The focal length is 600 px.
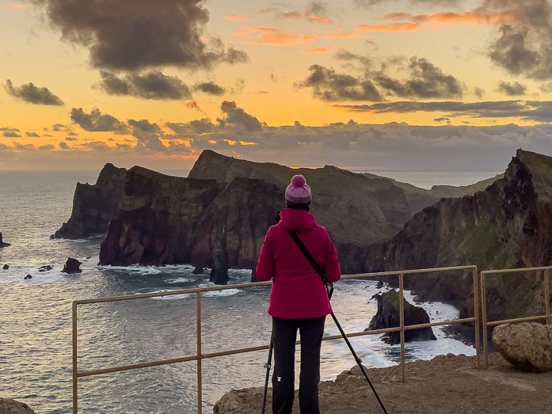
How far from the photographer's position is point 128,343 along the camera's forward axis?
5530 centimetres

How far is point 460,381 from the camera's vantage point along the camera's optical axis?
359 inches

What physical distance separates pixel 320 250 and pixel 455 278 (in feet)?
250

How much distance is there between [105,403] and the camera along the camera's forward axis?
39.7m

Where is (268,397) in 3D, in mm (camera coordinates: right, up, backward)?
(-143, -3651, -11683)

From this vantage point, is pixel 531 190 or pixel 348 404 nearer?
pixel 348 404

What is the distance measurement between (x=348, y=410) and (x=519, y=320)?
353 cm

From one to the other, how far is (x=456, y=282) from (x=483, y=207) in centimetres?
1035

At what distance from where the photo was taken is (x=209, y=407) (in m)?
39.2

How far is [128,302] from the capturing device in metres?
76.2

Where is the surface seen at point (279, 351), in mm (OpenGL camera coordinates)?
(40, -1574, -6607)

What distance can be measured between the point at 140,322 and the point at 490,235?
43.2m

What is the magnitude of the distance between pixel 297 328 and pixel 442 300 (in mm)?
76743

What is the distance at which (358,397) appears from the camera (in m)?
8.35

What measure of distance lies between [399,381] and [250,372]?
37935mm

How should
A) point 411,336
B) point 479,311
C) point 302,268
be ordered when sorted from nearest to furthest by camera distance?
point 302,268 → point 479,311 → point 411,336

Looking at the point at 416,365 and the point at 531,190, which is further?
the point at 531,190

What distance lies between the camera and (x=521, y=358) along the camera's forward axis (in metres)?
9.62

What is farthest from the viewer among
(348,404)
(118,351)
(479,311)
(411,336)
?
(411,336)

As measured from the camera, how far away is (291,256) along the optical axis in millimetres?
6482

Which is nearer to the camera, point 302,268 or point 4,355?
point 302,268

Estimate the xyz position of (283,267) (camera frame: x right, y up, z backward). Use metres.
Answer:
(0.08, -0.65, -6.51)

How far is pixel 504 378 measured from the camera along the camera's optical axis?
930cm
